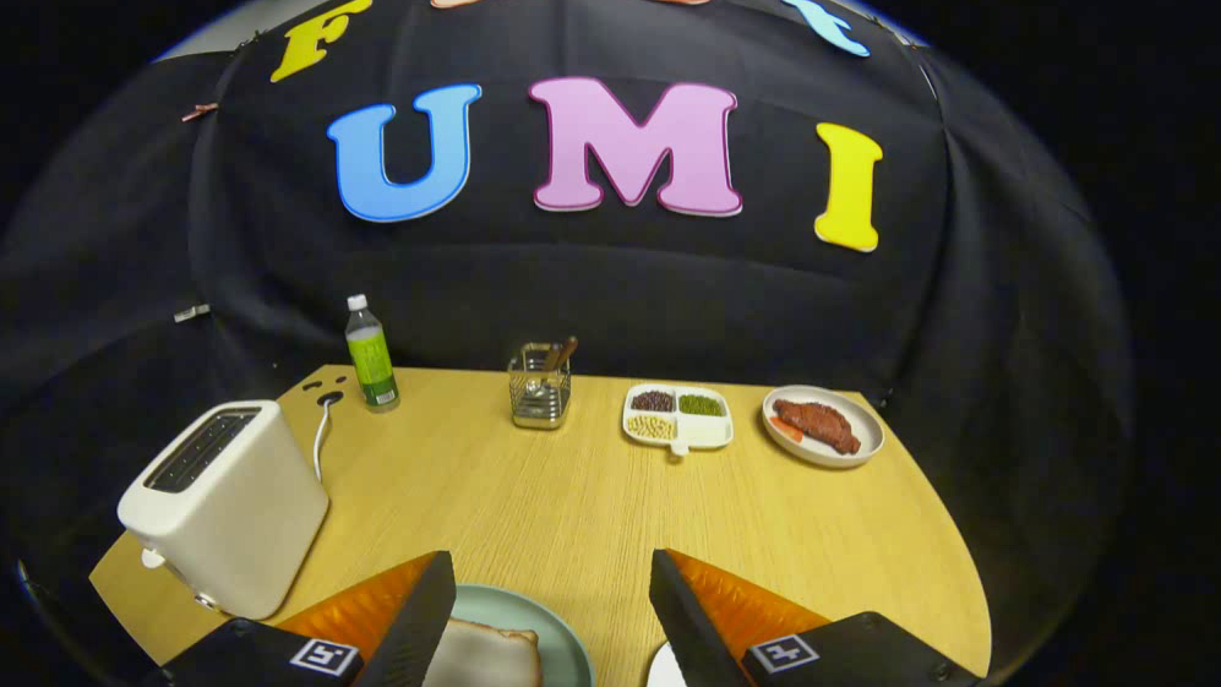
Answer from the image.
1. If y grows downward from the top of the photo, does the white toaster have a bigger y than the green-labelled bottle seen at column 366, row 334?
Yes
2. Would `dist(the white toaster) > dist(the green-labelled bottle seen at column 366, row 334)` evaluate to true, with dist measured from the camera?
No
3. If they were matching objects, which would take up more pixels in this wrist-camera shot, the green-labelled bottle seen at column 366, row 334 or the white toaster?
The white toaster
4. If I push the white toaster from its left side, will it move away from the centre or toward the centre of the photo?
Toward the centre
